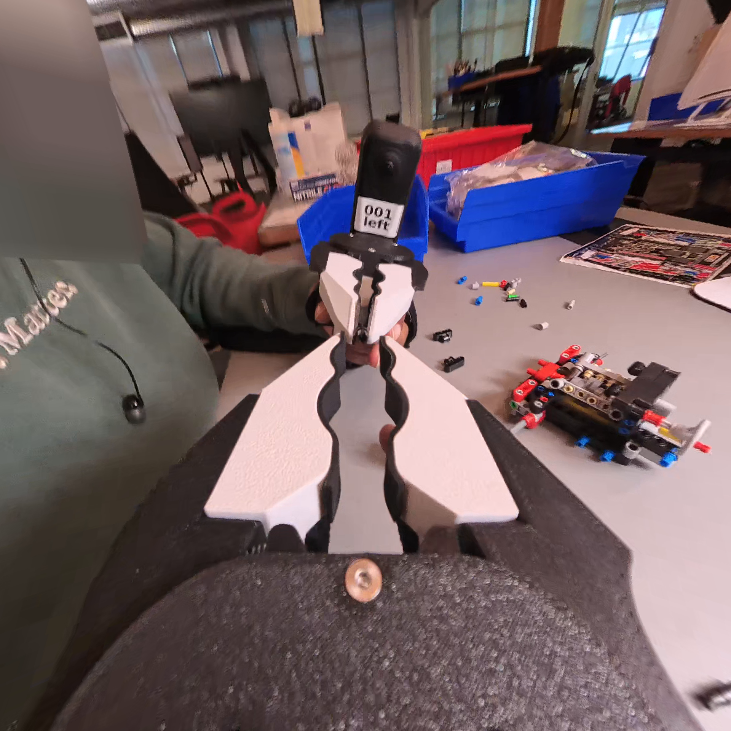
Query: For this image, determine the depth of the spot at (394, 18). Answer in feet. A rough figure will do. Leave out the unit.
Result: 16
Query: Would you say the spot at (83, 282) or the spot at (604, 97) is farther from the camera?
Result: spot at (604, 97)
Query: Give me the range from the camera to the spot at (719, 0). Answer in feet. A rough figure will do. Leave out the unit.
Result: 4
Query: At what distance from the camera does the spot at (719, 66) appear? Answer in feet. A rough figure will do. Leave out the unit.
Result: 1
Query: Which one is more distant from the lens: the spot at (59, 511) or the spot at (691, 55)?
Result: spot at (691, 55)
Query: How far apart, point to point, are the spot at (83, 282) and the spot at (691, 55)? Answer in feet. A rough figure will do. Leave out the unit.
Result: 18
